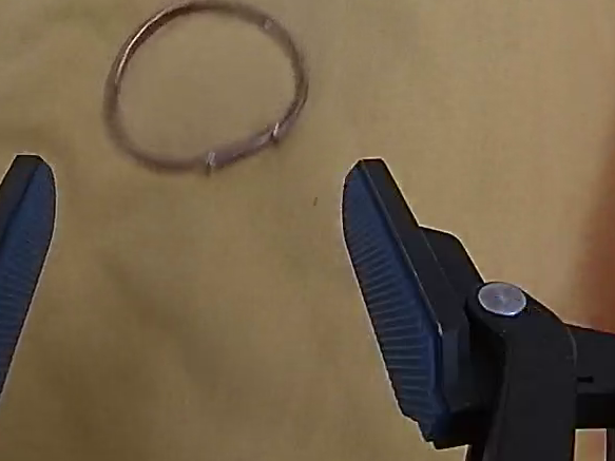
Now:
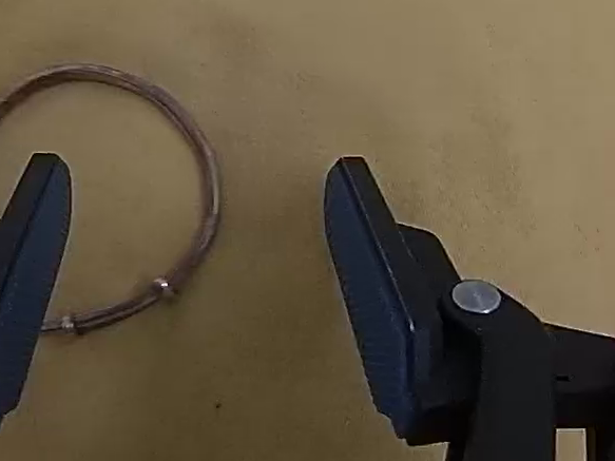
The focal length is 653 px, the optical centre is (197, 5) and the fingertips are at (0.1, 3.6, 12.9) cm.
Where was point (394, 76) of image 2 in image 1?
[416, 4]
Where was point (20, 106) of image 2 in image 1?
[164, 25]
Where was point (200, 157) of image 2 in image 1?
[293, 55]
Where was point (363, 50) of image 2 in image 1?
out of view
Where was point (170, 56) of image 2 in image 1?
out of view
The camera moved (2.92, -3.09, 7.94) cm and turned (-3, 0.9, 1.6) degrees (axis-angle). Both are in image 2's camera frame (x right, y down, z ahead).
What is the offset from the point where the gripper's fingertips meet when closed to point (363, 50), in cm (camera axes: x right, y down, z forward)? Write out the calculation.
Same point in image 1: out of view, so can't triangulate
Depth ~ 14.5 cm
Right of the camera = (x - centre x) * depth / focal length = (363 - 197) * 14.5 / 653 = 3.7 cm
Down from the camera = (y - centre y) * depth / focal length = (50 - 5) * 14.5 / 653 = 1.0 cm
From the fingertips = (right, down, depth) - fingertips = (3.7, 1.0, 14.5) - (0.1, 3.6, 12.9) = (3.6, -2.6, 1.6) cm
Would the fingertips close on that exact spot? no
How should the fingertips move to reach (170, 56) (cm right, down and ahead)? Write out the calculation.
Same point in image 1: out of view, so can't triangulate
Depth ~ 15.6 cm
Right of the camera = (x - centre x) * depth / focal length = (170 - 197) * 15.6 / 653 = -0.6 cm
Down from the camera = (y - centre y) * depth / focal length = (56 - 5) * 15.6 / 653 = 1.2 cm
From the fingertips = (right, down, depth) - fingertips = (-0.6, 1.2, 15.6) - (0.1, 3.6, 12.9) = (-0.7, -2.4, 2.7) cm
Would the fingertips close on that exact spot? no
